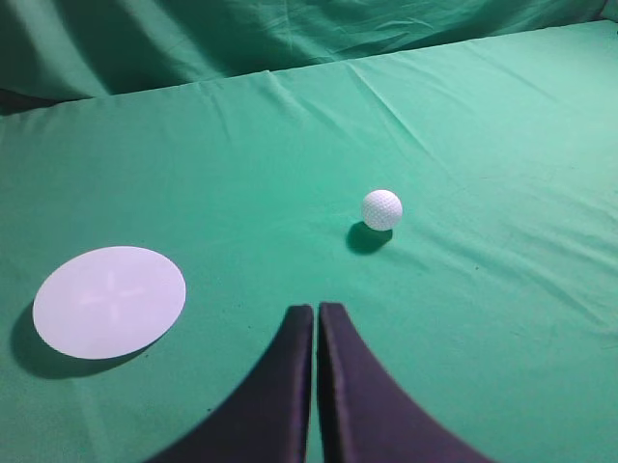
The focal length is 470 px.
Measured from the camera, what are the coordinates of the ball along x right, y down, z forward? Please use m. Answer: 0.068, -0.006, 0.441
